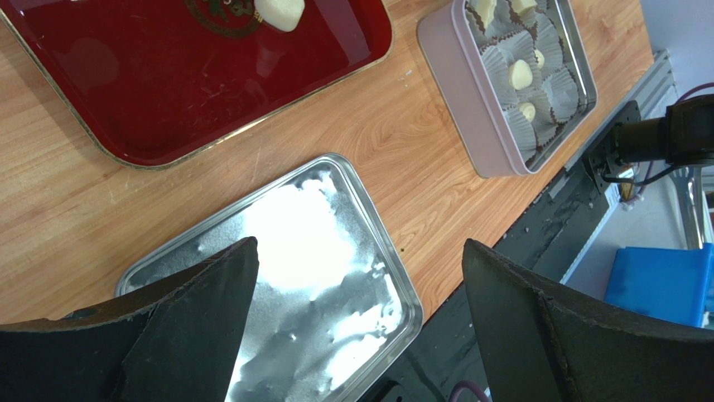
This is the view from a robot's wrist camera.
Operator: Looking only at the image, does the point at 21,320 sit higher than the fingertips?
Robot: no
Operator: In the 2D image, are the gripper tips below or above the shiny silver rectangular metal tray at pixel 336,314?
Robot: above
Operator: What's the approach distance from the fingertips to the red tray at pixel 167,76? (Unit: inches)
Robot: 5.1in
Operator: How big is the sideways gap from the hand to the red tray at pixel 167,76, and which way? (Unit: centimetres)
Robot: 12.5cm to the left
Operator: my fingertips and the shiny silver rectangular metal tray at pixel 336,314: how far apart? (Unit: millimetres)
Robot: 164mm
